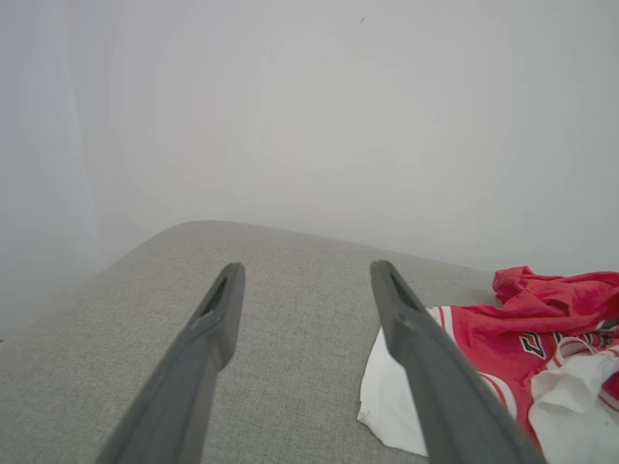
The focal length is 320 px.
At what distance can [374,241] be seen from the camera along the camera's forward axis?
2.211 feet

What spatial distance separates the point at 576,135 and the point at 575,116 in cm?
3.3

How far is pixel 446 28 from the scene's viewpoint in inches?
19.30

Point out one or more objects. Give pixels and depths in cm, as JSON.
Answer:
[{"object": "garment", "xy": [479, 322], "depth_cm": 32.0}]

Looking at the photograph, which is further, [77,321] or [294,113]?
[294,113]

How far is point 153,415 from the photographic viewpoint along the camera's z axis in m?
0.056

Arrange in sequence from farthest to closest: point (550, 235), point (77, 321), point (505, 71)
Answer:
point (550, 235)
point (505, 71)
point (77, 321)

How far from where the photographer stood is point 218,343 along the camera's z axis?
0.250ft

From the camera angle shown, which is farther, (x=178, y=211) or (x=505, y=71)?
(x=178, y=211)

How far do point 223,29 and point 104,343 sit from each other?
516 mm

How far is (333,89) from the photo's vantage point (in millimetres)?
554

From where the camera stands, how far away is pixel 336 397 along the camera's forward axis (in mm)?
257

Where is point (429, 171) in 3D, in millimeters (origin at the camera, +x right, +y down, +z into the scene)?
(227, -115, 596)

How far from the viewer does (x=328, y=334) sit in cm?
31.3

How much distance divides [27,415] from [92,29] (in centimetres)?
64.3

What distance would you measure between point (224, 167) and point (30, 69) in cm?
38.3

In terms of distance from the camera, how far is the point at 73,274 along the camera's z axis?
0.787 metres

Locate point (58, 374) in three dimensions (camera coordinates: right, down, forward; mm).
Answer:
(-204, 116, 255)
